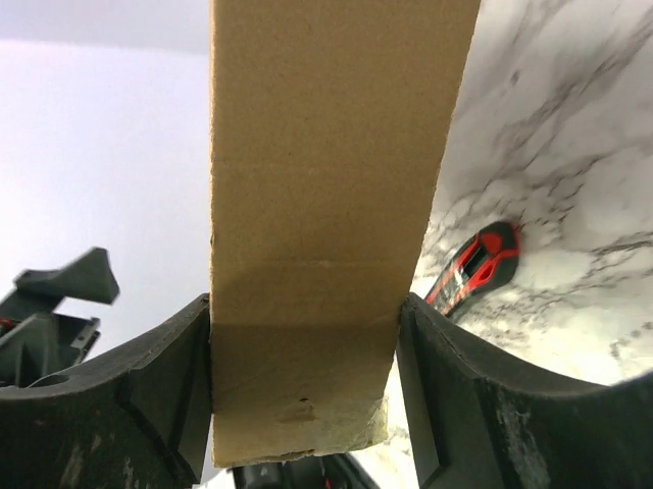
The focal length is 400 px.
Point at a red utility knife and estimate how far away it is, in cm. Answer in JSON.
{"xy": [484, 265], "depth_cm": 27.7}
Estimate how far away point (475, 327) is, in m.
0.313
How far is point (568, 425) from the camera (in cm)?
4.7
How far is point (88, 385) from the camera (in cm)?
6.4
